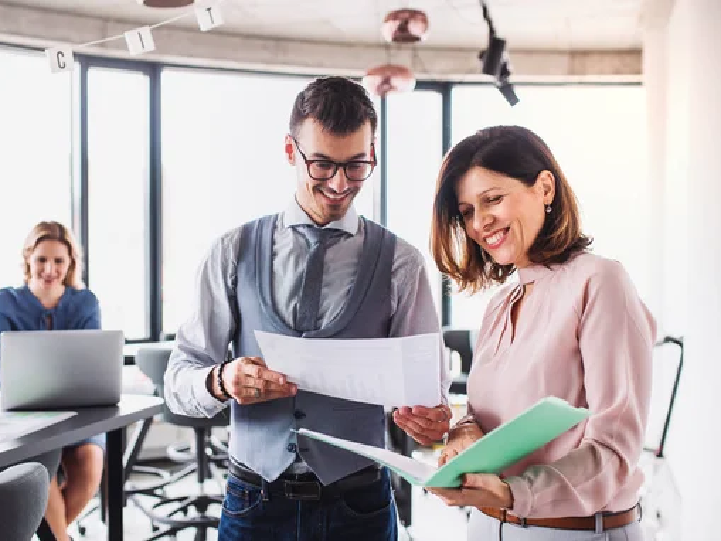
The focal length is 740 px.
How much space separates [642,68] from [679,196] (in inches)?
80.5

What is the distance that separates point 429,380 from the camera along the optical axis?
1.19 m

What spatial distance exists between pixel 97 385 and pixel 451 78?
4.49m

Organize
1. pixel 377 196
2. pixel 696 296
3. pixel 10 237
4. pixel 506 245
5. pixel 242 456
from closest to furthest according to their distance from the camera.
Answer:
pixel 506 245, pixel 242 456, pixel 696 296, pixel 10 237, pixel 377 196

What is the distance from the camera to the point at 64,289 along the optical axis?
3494 mm

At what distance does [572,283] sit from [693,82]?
2802mm

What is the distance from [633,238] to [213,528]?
4022 mm

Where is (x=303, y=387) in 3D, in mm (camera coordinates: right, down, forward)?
(-101, 208, 1307)

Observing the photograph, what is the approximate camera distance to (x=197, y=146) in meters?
5.47

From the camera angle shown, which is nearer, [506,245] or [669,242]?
[506,245]

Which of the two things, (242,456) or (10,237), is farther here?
(10,237)

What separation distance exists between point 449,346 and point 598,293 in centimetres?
413

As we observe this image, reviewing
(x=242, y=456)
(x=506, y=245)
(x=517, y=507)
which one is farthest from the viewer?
(x=242, y=456)

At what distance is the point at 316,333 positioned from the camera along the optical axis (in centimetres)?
141

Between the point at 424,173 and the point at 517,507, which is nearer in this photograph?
the point at 517,507

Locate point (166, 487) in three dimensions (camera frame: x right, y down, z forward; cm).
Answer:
(-121, 135, 456)

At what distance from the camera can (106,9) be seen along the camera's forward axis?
4734 mm

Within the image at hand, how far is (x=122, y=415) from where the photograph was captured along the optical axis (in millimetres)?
2181

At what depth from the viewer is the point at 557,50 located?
5887mm

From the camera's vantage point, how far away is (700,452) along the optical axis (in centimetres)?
326

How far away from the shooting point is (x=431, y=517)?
3.98 meters

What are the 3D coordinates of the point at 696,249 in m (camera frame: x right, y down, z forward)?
(1.57, -0.10, 3.48)

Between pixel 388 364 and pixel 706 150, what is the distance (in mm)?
2622
